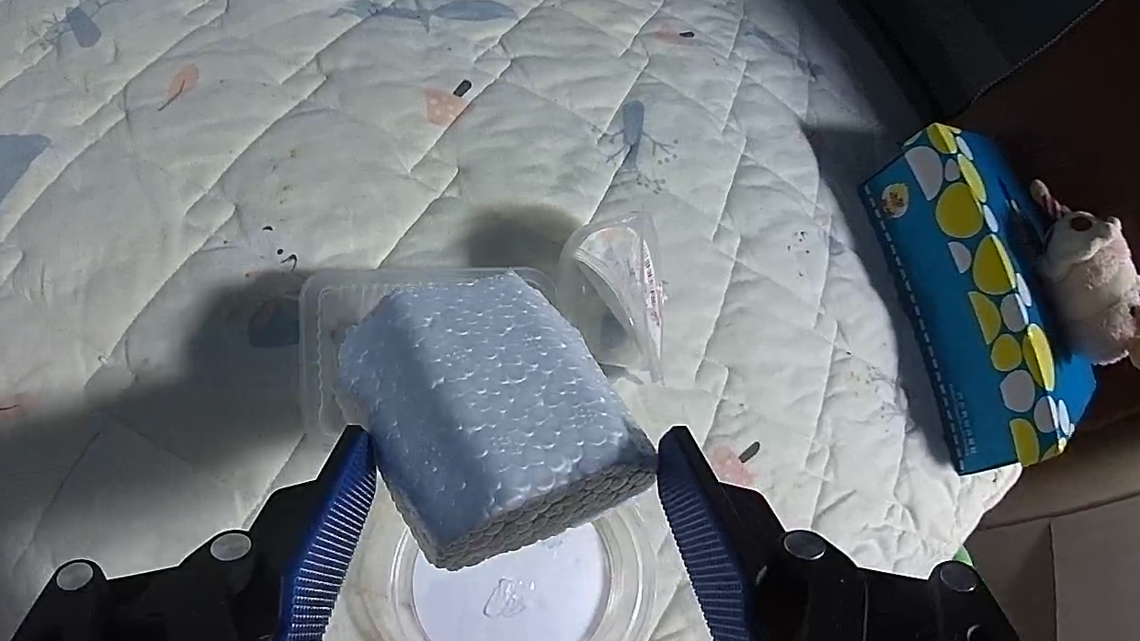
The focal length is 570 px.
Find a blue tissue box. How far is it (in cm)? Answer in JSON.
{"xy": [961, 230], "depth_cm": 26.7}
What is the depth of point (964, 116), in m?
0.363
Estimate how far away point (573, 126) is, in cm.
27.9
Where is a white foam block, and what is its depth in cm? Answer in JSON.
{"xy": [501, 433], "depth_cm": 10.9}
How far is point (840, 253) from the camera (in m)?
0.314
